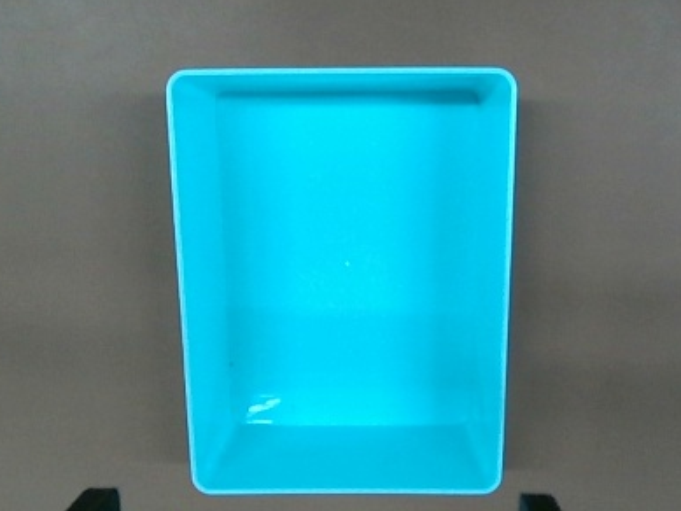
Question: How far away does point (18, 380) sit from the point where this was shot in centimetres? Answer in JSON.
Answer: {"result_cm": 60.8}

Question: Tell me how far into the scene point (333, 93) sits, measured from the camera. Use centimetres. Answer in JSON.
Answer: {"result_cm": 53.8}

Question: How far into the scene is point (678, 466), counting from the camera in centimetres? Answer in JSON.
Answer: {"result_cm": 58.5}

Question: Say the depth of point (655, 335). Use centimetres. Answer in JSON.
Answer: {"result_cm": 56.5}

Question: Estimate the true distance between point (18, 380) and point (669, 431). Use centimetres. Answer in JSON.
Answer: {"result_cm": 57.7}

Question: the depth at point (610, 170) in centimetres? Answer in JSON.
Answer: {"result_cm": 54.2}

